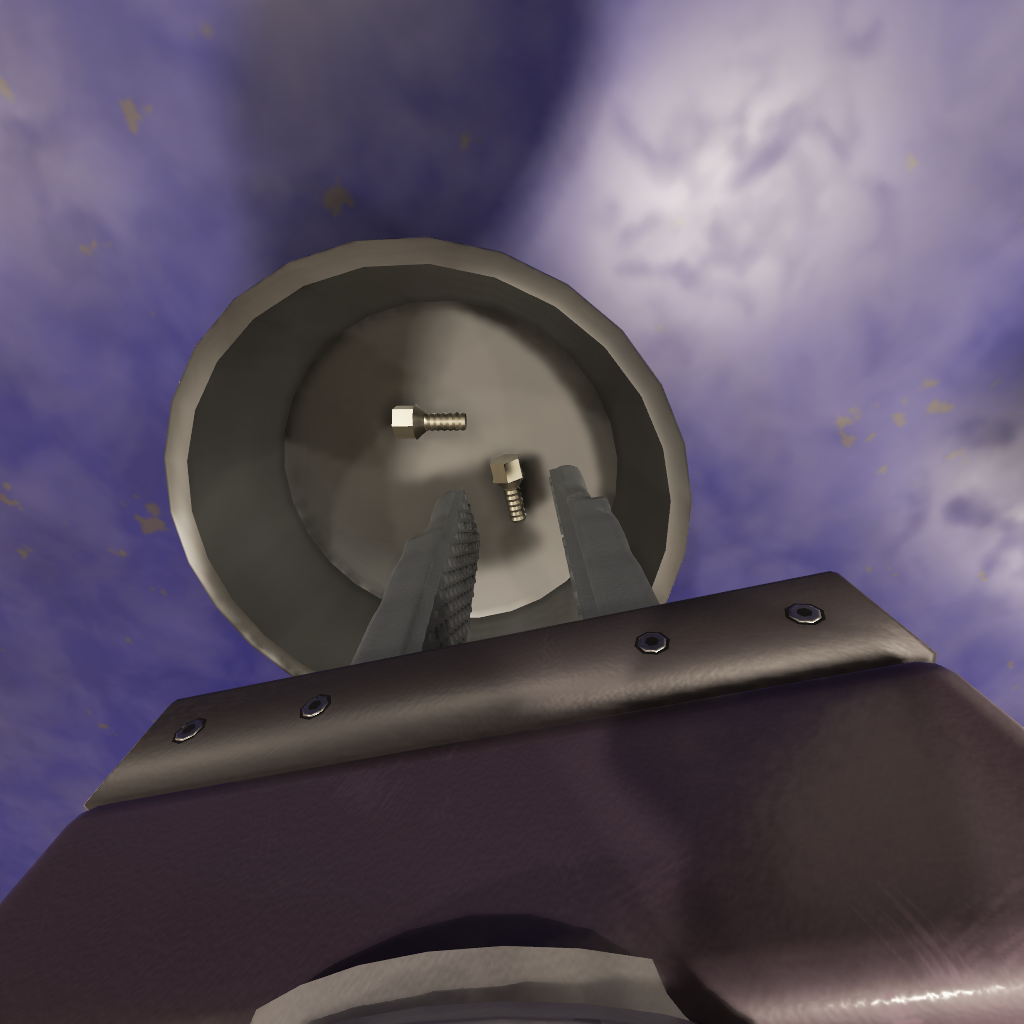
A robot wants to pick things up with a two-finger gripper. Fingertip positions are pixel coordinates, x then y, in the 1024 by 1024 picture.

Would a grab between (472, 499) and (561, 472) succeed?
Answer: Yes

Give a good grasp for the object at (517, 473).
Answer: [[479, 492], [550, 471]]

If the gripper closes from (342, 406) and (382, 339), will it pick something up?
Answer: No

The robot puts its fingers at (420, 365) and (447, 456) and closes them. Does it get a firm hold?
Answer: Yes

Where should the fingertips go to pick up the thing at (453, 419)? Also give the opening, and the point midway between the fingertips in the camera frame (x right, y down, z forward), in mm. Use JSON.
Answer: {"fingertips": [[431, 376], [438, 454]], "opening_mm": 35, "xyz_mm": [-34, -42, 210]}

